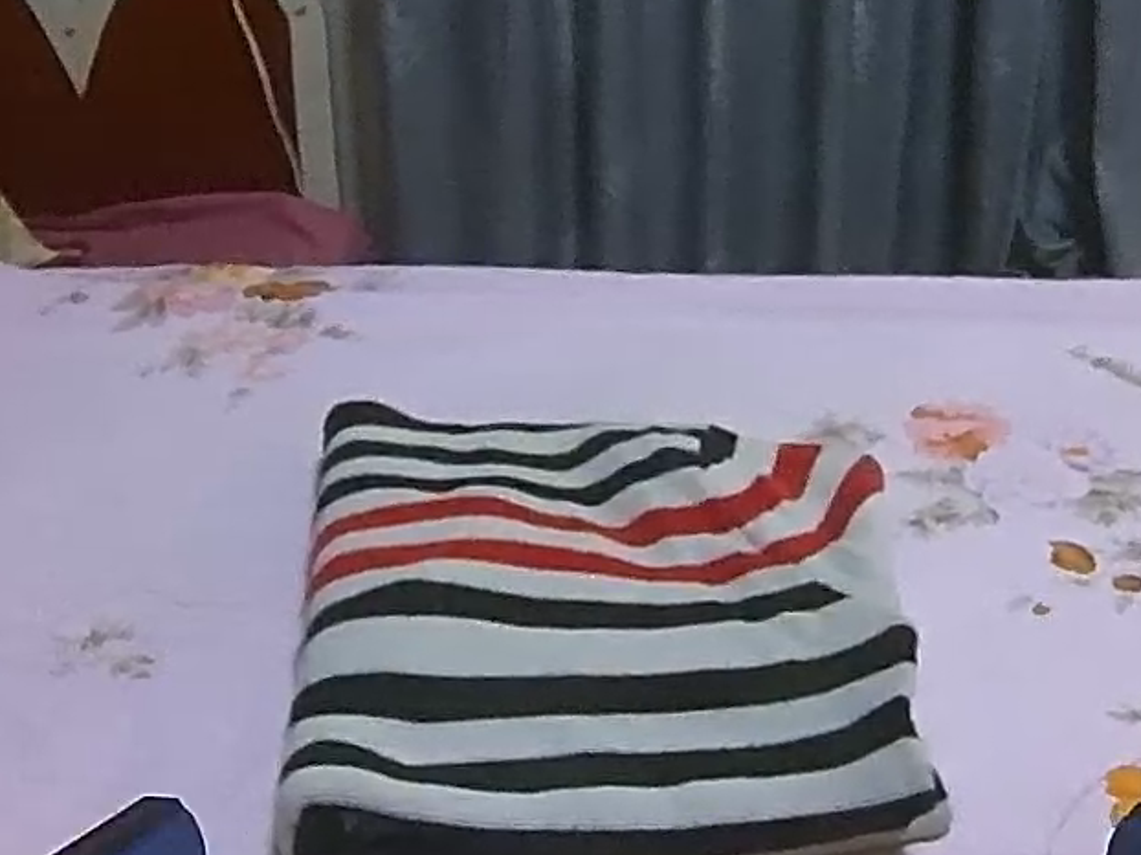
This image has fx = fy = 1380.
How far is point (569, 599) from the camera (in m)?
0.504
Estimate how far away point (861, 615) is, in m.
0.491
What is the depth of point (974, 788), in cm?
46.6
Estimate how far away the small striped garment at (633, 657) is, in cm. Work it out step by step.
Real span ≈ 21.6 cm
Edges: (298, 644), (916, 669)
Span in the image = √((916 - 298)² + (669 - 644)²) = 619 px
Distance = focal length × real span / span in the image = 1380 × 21.6 / 619 = 48.2 cm
